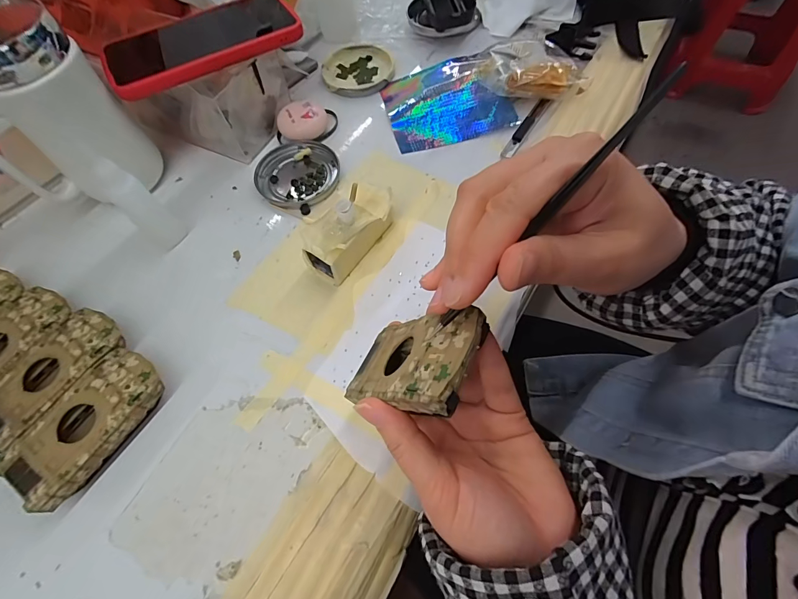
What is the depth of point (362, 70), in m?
0.421
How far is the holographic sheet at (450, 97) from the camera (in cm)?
39.1
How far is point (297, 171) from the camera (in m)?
0.355
